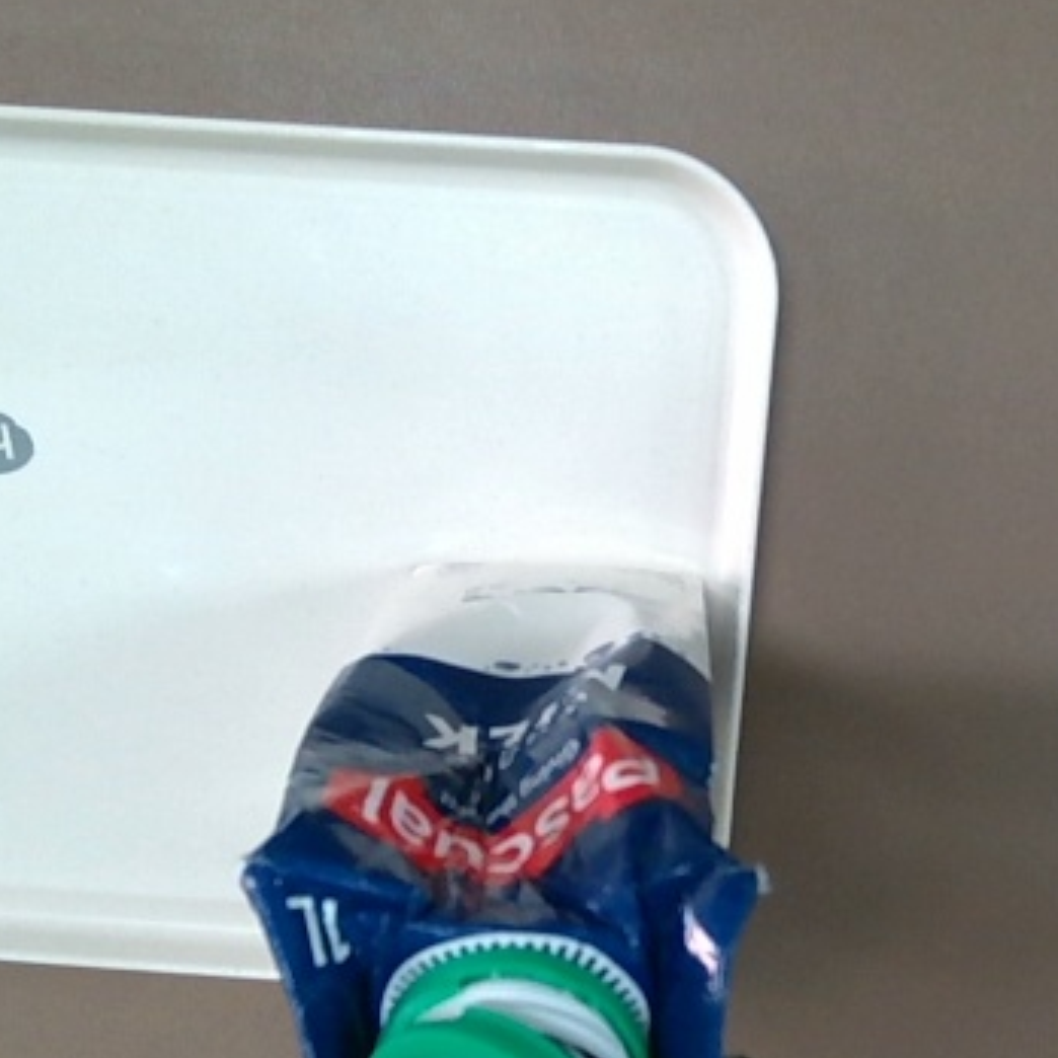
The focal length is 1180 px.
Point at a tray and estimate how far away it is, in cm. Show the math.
Pixel: (59, 424)
Opposite edges: (156, 967), (212, 123)
Apparent span = sqrt((212 - 156)**2 + (967 - 123)**2) = 846 px
Actual span ~ 22.7 cm
Distance = focal length * actual span / apparent span = 1180 * 22.7 / 846 = 31.7 cm
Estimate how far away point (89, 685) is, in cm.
32.1
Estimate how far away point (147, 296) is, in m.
0.297
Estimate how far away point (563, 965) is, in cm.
12.5
